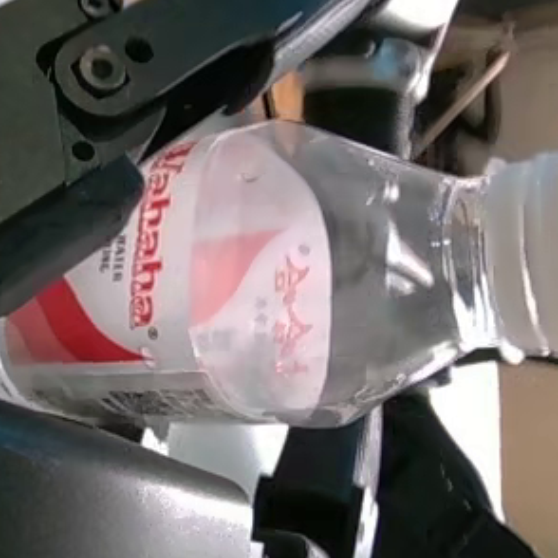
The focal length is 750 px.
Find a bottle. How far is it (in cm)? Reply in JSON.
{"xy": [295, 272], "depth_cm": 12.0}
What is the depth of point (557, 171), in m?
0.108
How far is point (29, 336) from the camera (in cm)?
14.4
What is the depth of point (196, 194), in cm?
12.9
